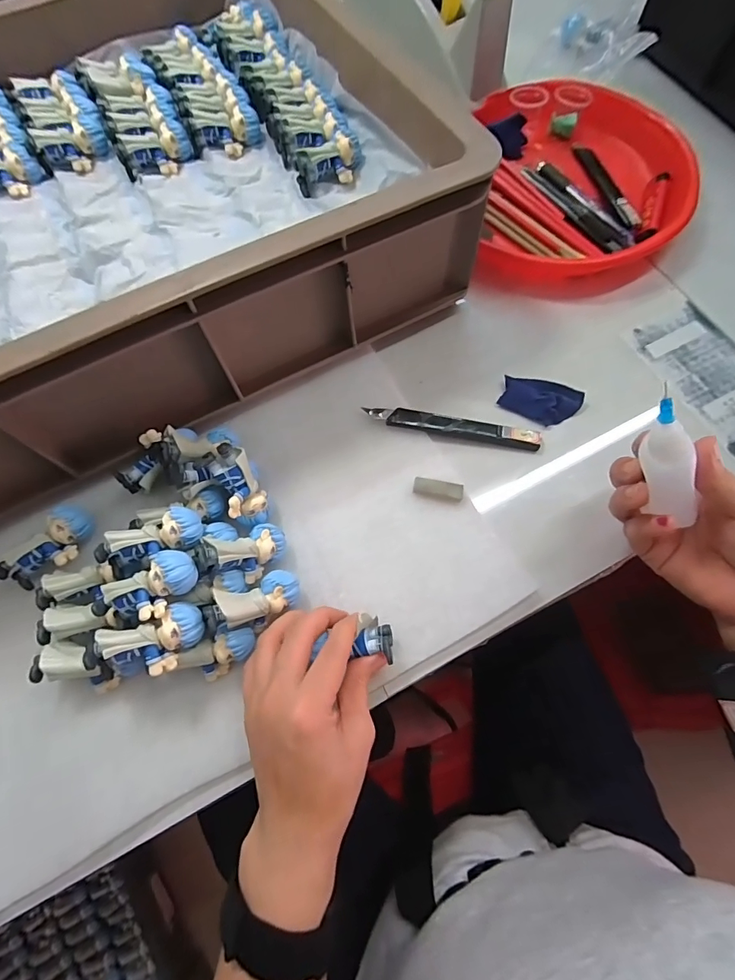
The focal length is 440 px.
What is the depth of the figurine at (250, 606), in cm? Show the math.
Opposite edges: (202, 616), (299, 586)
Actual size across the view ≈ 6.7 cm
Size in pixels = √((299 - 202)² + (616 - 586)²) = 102 px
Depth = focal length · actual size / size in pixels = 440 · 6.7 / 102 = 28.9 cm
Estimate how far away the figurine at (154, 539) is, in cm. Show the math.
Opposite edges: (97, 563), (199, 515)
Actual size across the view ≈ 7.4 cm
Size in pixels = √((199 - 97)² + (563 - 515)²) = 113 px
Depth = focal length · actual size / size in pixels = 440 · 7.4 / 113 = 28.8 cm
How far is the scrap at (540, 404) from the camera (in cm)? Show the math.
Opposite edges: (504, 378), (584, 403)
Actual size across the view ≈ 6.8 cm
Size in pixels = √((584 - 504)² + (403 - 378)²) = 84 px
Depth = focal length · actual size / size in pixels = 440 · 6.8 / 84 = 35.6 cm
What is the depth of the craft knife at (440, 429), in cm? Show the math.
Opposite edges: (365, 413), (542, 443)
Actual size across the view ≈ 14.2 cm
Size in pixels = √((542 - 365)² + (443 - 413)²) = 180 px
Depth = focal length · actual size / size in pixels = 440 · 14.2 / 180 = 34.7 cm
